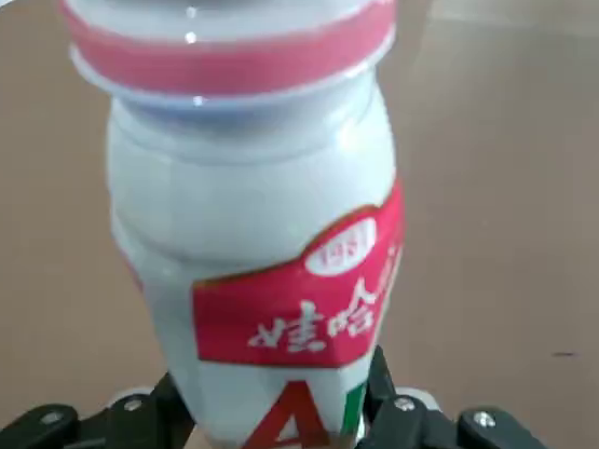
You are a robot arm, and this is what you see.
### Estimate the camera's range to the surface at column 57, row 295. I need it in cm.
Approx. 24.1cm

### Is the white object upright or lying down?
Upright

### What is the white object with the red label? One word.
Bottle

### Now determine: the surface at column 291, row 303 or the surface at column 73, row 253, which is farther from the camera?
The surface at column 73, row 253

### quick check: the surface at column 506, row 418 or the drink bottle @ column 257, row 232 closer to cam?
The drink bottle @ column 257, row 232

### If I'm looking through this camera, how far away is the surface at column 398, row 343, in cm?
Approx. 21.2cm

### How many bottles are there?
One

